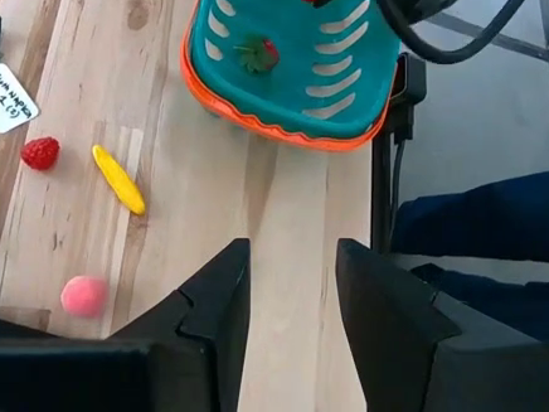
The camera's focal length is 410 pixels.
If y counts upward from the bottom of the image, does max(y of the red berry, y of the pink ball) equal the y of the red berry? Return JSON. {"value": "yes"}
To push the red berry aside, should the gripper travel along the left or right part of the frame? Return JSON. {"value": "left"}
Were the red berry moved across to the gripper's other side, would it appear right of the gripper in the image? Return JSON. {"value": "yes"}
